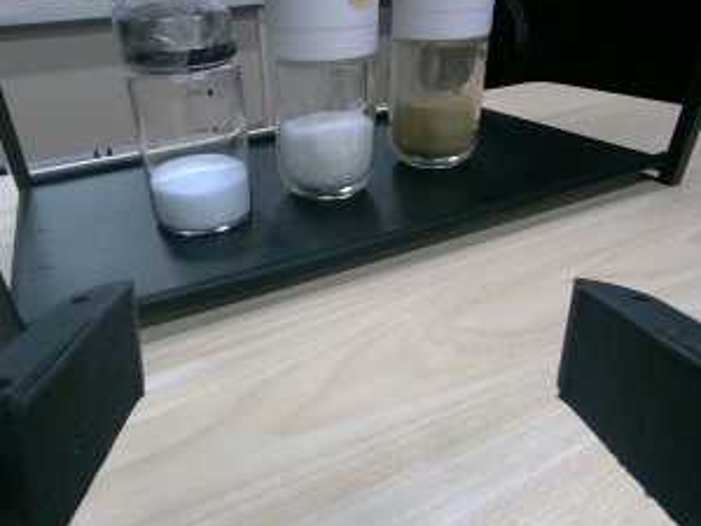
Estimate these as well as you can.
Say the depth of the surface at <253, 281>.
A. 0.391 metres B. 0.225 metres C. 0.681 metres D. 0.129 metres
B.
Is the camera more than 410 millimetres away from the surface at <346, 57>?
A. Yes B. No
B.
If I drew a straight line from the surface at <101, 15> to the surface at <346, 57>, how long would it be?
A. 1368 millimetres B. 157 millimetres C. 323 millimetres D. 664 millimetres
A.
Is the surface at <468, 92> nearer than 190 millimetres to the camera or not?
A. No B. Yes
A.
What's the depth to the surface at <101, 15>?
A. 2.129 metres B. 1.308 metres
B.
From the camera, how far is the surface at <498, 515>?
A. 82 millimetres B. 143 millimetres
B.
